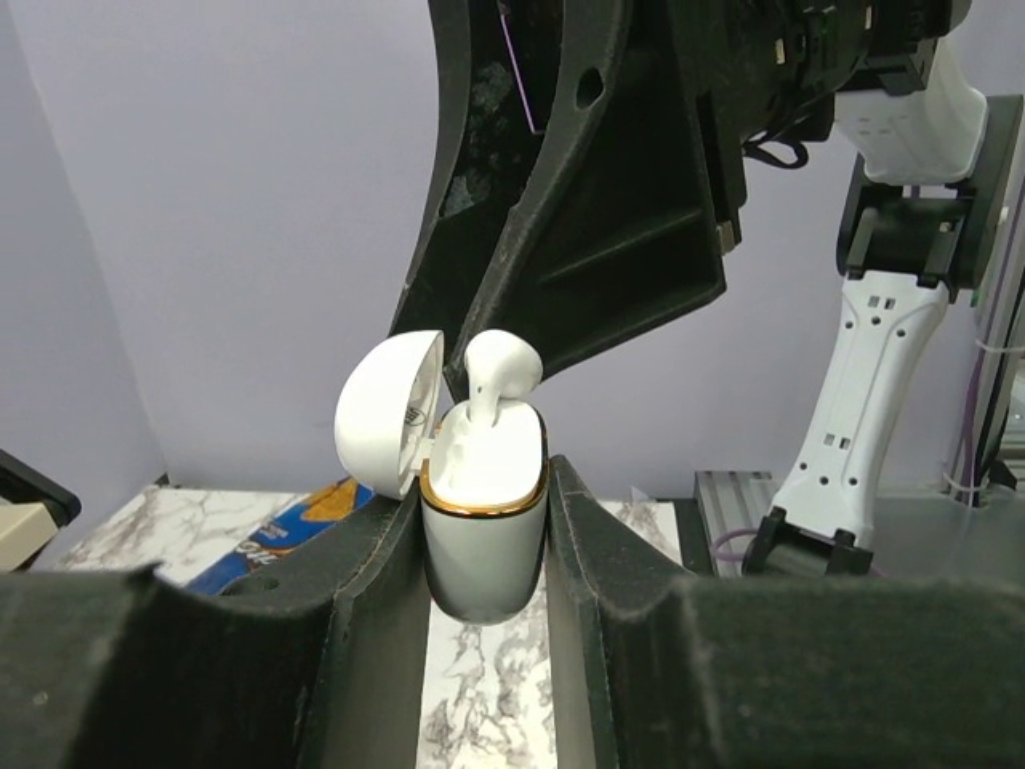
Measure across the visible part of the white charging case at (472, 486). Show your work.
Physical size ≈ 5.4 cm
Endpoints: (376, 346), (535, 579)
Size in pixels = √((535 - 376)² + (579 - 346)²) = 282 px
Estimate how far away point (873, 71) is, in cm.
26.6
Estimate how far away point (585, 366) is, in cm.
74.8
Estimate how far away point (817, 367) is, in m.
0.711
